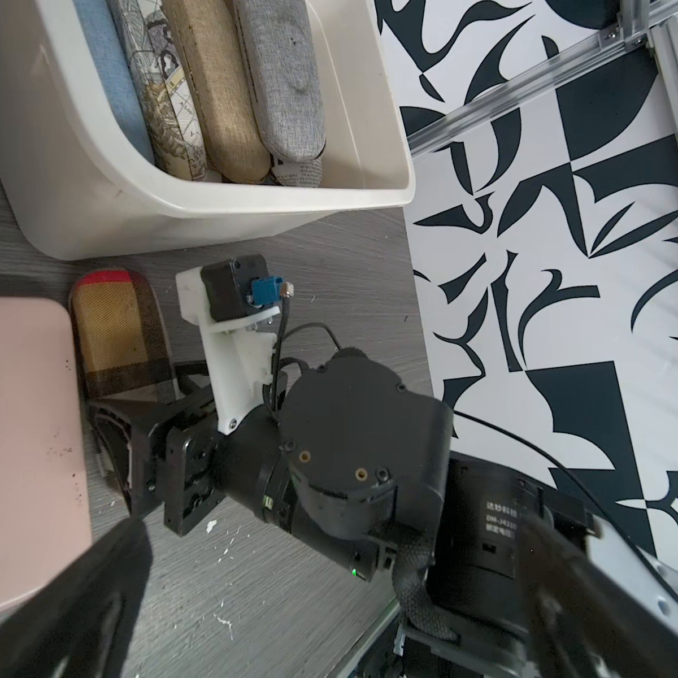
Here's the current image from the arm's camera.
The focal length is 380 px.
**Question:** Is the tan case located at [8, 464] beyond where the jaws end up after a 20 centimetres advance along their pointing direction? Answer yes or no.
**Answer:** No

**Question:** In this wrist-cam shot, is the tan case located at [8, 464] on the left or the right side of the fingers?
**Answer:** Left

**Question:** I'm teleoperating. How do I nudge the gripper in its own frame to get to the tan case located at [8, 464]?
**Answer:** 17.6 centimetres to the left, then 7.2 centimetres down, then 9.4 centimetres forward

